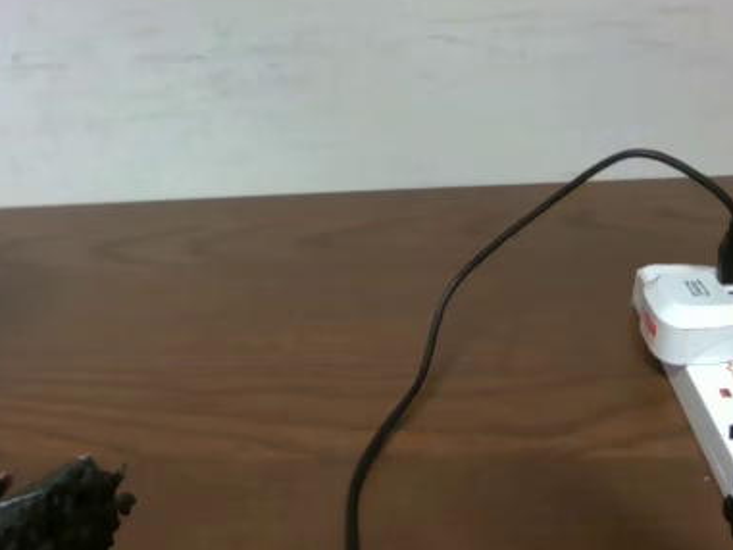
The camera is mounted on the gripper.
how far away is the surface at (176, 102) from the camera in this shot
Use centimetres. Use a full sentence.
From the viewpoint of this photo, the surface at (176, 102) is 60.3cm away.
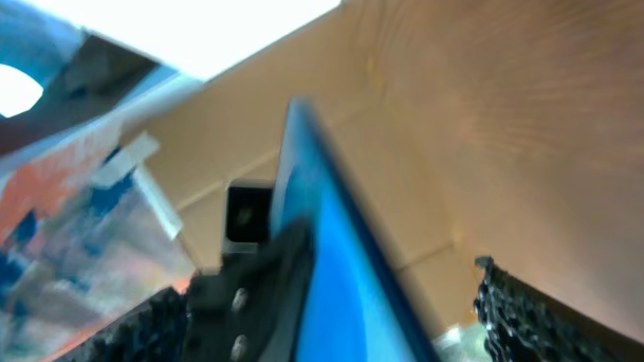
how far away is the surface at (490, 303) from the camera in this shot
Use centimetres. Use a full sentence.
From the viewpoint of this photo, the surface at (490, 303) is 8.2cm away.
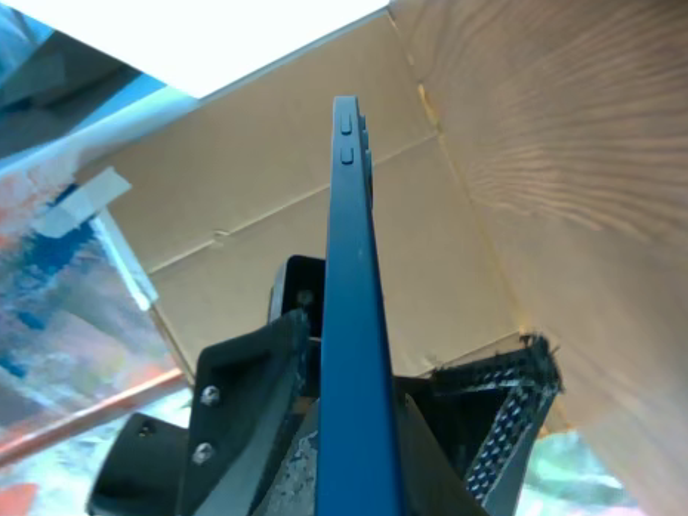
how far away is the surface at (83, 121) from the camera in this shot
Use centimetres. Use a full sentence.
From the viewpoint of this photo, the surface at (83, 121) is 78.8cm away.
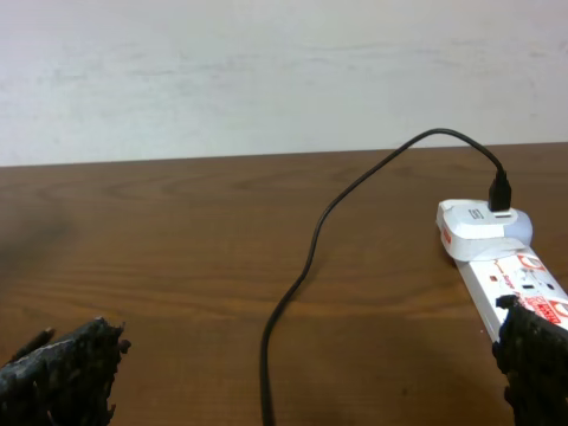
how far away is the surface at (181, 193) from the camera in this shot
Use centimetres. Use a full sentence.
From the viewpoint of this photo, the surface at (181, 193) is 53.6cm away.
